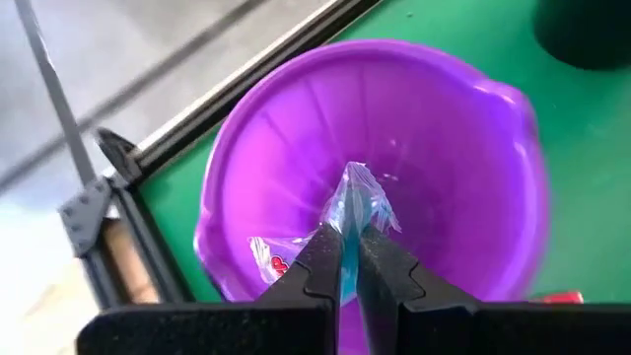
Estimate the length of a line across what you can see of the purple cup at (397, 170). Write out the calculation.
True size ≈ 16.7 cm
Edge pixels: (207, 170), (543, 170)
Size in the image = 543 − 207 = 336 px
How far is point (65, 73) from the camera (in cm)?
168.7
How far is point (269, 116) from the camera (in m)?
0.197
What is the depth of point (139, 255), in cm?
29.7
